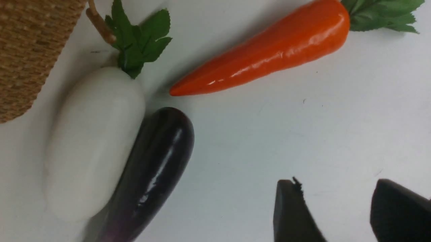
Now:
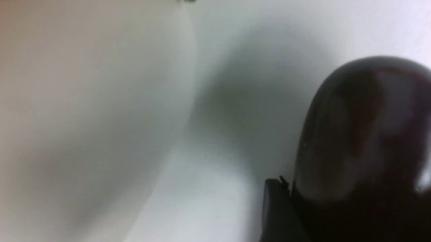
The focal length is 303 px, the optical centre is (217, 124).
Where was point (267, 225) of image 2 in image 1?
on the gripper
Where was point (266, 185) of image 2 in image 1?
on the gripper
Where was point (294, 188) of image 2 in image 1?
on the gripper
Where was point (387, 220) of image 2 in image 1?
on the gripper
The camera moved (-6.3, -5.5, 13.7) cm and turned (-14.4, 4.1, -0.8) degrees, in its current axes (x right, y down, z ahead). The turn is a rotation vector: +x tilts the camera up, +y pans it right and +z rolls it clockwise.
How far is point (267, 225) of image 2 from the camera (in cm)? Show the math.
In image 1: it moves with the camera, so can't triangulate
Estimated depth ≈ 8.3 cm
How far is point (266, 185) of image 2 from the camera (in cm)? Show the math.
In image 1: it moves with the camera, so can't triangulate
Estimated depth ≈ 11.2 cm
